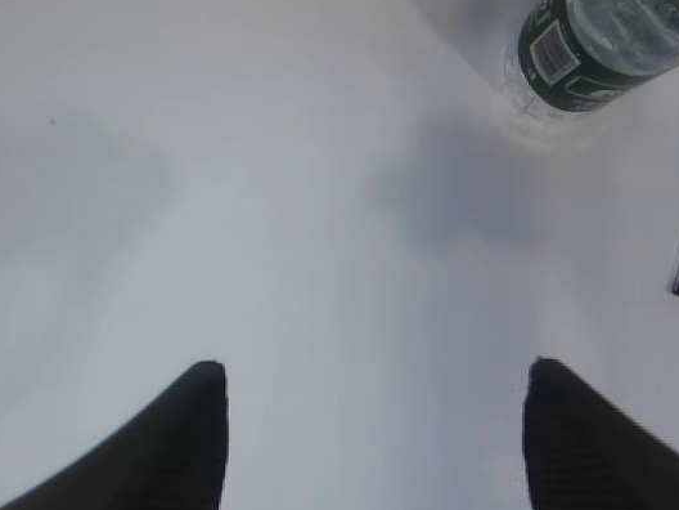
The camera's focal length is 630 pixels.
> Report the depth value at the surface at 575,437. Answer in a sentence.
It's roughly 94 mm from the lens.
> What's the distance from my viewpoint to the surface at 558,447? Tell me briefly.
Looks like 101 mm.
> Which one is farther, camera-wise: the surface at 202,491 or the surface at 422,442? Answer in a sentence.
That's the surface at 422,442.
